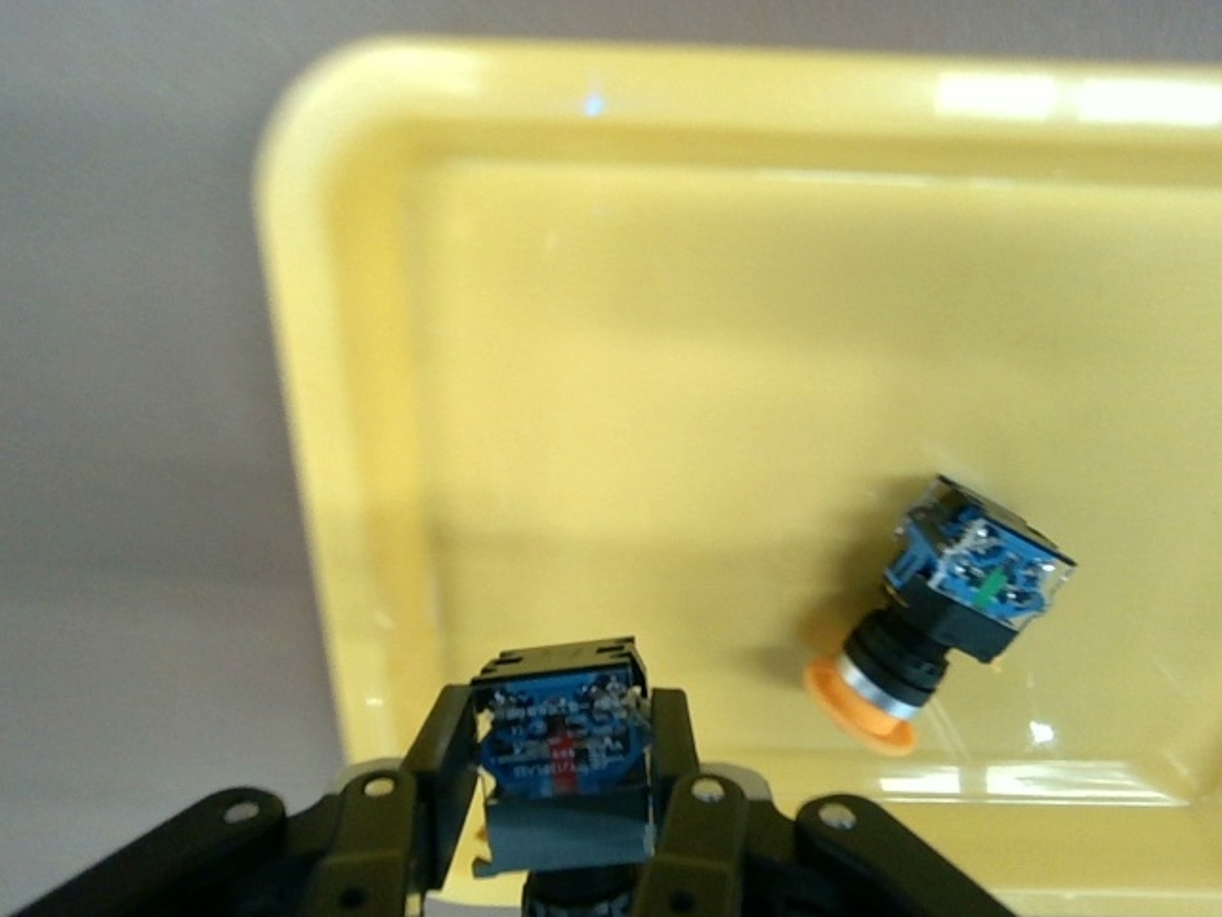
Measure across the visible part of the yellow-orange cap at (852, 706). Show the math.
True size ≈ 3.8 cm
Opposite edges: (806, 668), (907, 752)
Size in pixels = √((907 − 806)² + (752 − 668)²) = 131 px
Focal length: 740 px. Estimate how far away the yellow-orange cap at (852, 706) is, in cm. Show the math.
Distance = focal length × true size ÷ size in pixels = 740 × 3.8 ÷ 131 = 21.5 cm
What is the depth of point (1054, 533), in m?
0.23
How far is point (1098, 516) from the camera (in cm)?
22.4
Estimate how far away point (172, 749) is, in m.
0.26
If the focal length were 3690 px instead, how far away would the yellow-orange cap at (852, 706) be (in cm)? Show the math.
Distance = focal length × true size ÷ size in pixels = 3690 × 3.8 ÷ 131 = 107.0 cm
